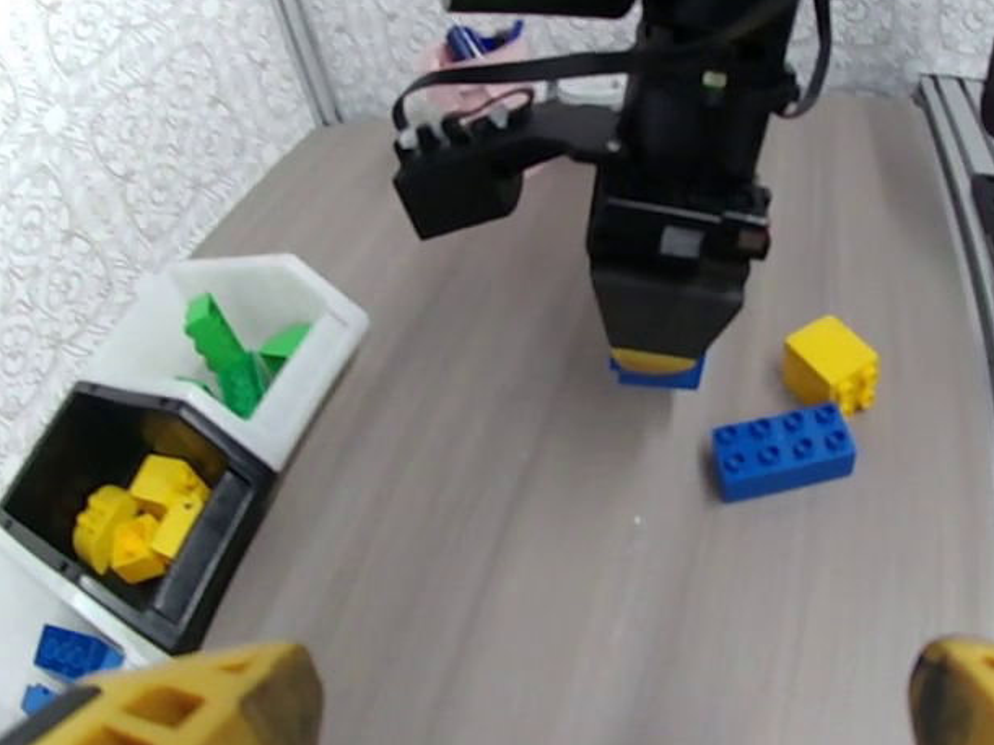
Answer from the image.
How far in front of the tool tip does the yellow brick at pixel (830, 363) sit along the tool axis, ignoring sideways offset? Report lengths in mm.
That'd be 218 mm.
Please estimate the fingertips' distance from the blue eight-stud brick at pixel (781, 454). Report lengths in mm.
220 mm.
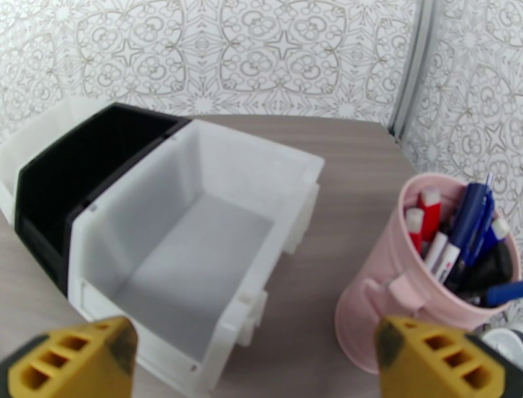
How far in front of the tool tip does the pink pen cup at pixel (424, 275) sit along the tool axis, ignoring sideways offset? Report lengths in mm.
That'd be 11 mm.
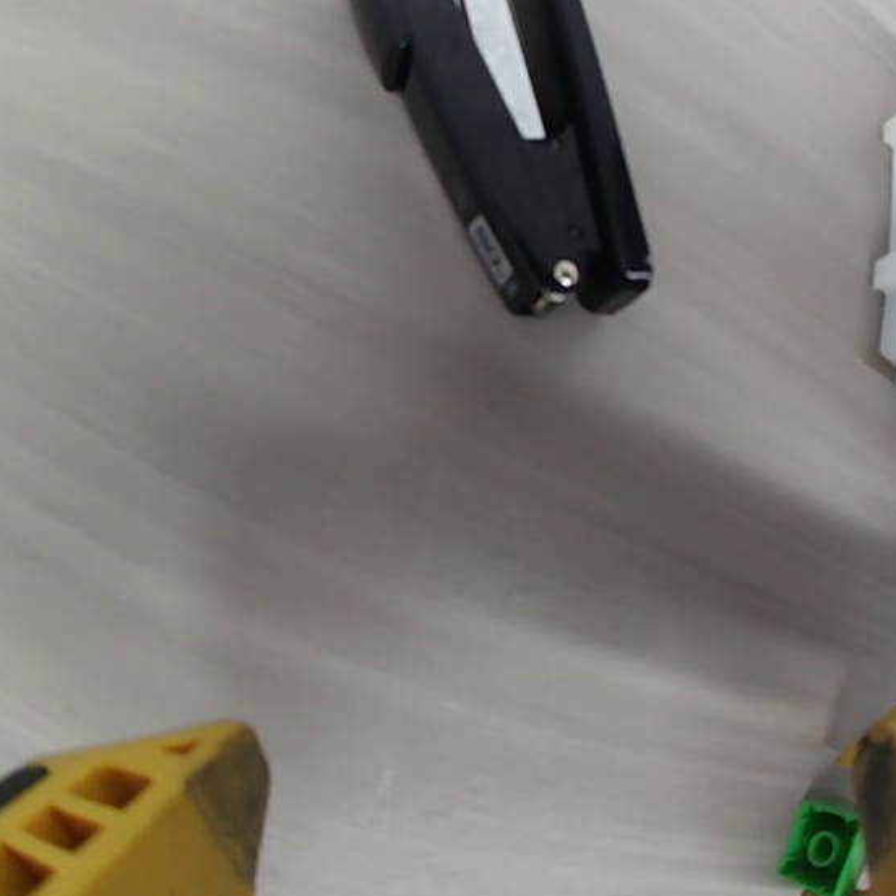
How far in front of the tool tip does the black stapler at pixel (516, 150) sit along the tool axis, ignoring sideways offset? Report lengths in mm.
That'd be 126 mm.
